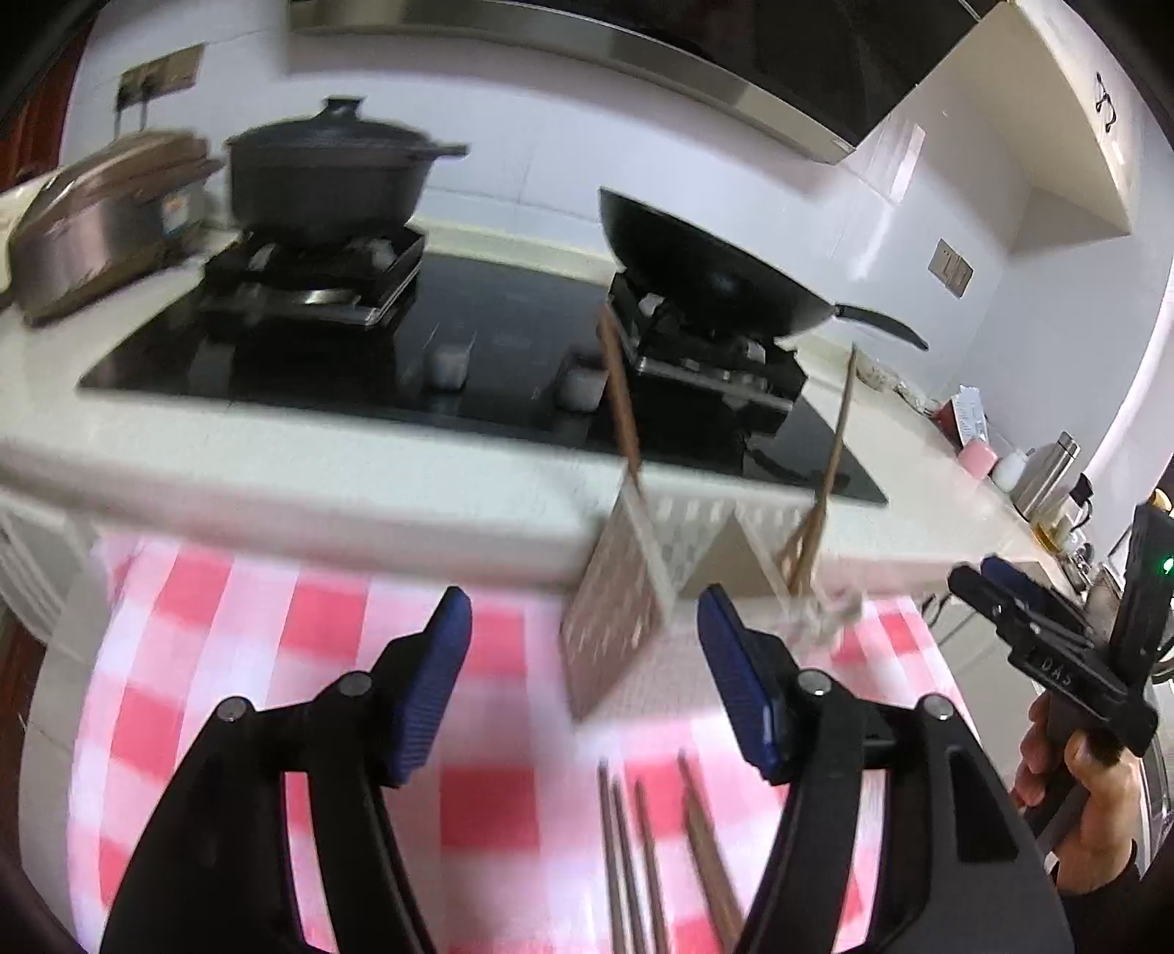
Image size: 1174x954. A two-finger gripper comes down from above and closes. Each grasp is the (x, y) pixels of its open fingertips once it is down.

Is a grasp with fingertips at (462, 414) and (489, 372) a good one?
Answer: No

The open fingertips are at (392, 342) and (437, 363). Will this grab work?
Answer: No

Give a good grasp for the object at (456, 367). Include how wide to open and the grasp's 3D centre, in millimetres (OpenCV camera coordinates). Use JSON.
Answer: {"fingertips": [[415, 371], [470, 396]], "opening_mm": 50, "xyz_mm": [-103, -72, 311]}

